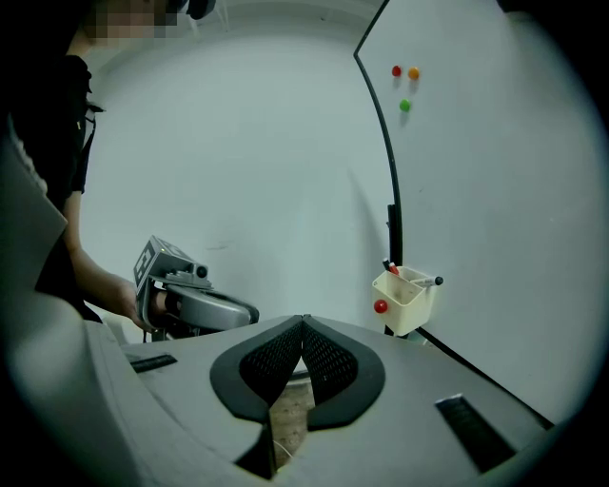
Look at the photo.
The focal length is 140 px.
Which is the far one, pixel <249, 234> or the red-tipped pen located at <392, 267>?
pixel <249, 234>
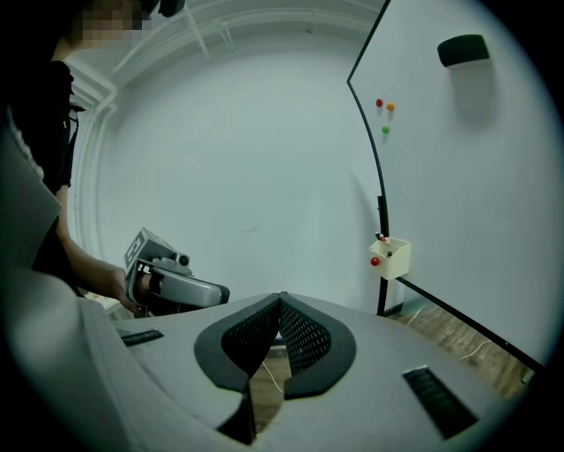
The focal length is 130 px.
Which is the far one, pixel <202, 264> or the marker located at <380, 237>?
pixel <202, 264>
